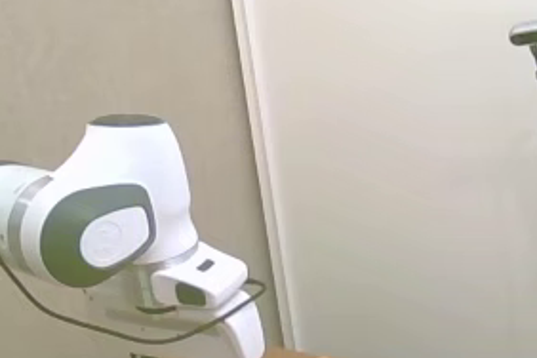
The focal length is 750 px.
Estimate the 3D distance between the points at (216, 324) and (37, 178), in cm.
21.6
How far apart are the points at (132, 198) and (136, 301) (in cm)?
12.7
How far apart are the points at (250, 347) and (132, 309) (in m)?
0.136
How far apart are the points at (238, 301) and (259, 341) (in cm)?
5.1
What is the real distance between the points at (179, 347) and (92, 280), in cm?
15.8
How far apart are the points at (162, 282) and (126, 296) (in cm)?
4.8
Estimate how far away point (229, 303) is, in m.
0.721
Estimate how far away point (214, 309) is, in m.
0.714
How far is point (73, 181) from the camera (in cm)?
62.8
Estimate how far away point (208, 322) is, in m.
0.740
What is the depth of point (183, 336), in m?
0.758
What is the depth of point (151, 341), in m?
0.781
